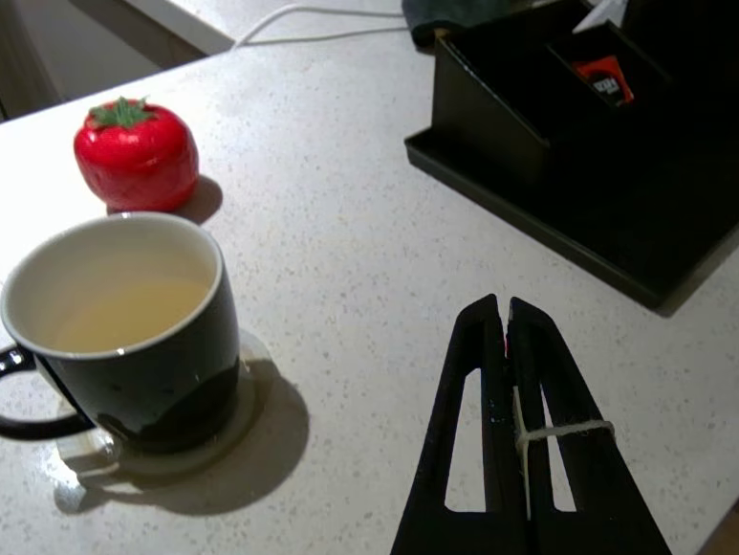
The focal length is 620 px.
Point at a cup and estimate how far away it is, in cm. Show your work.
Location: (116, 304)
Edges: (97, 425), (117, 214)
Apparent span = √((117 - 97)² + (425 - 214)²) = 212 px
Actual span ≈ 10.4 cm
Distance = focal length × actual span / apparent span = 620 × 10.4 / 212 = 30.4 cm
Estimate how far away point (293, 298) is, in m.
0.409
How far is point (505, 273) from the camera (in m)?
0.440
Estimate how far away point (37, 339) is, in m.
0.268
